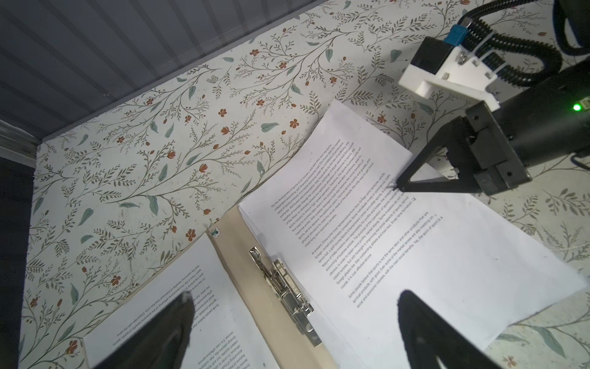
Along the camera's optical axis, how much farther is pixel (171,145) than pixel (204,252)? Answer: Roughly 8.0 cm.
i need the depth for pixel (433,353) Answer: Looks like 7.3 cm.
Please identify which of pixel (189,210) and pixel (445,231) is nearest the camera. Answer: Pixel (445,231) is in front.
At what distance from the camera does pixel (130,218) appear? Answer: Roughly 34.6 cm from the viewpoint.
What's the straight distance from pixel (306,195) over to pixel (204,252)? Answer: Close to 16.9 cm.
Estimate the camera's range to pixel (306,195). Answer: Estimated at 30.5 cm.
